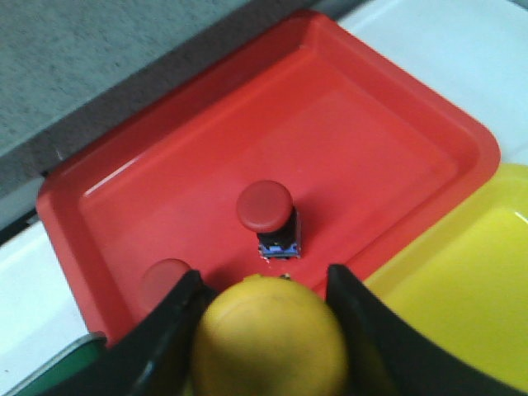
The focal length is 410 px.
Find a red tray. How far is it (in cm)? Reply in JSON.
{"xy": [305, 110], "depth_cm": 39.1}
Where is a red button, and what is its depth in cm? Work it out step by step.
Position in the image: (265, 205)
Opposite edges: (237, 207), (292, 207)
Span in pixels = 292 - 237 = 55 px
True span ≈ 3.7 cm
Depth = focal length * true span / span in pixels = 410 * 3.7 / 55 = 27.6 cm
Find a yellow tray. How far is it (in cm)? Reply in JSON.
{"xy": [457, 284], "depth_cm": 29.4}
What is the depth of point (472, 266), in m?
0.297
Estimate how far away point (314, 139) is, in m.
0.374
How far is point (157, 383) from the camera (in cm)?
6.5
